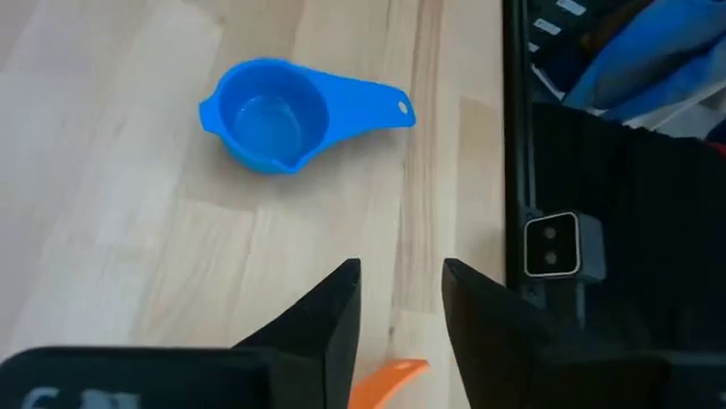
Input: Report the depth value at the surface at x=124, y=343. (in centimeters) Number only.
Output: 18.0
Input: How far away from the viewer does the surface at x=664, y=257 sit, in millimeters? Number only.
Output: 458
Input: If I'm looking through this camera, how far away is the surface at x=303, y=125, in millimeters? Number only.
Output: 238
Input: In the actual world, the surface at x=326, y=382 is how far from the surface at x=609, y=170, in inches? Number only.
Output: 21.8
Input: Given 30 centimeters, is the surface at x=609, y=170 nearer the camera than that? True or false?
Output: false
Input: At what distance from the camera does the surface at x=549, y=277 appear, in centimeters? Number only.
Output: 25.7
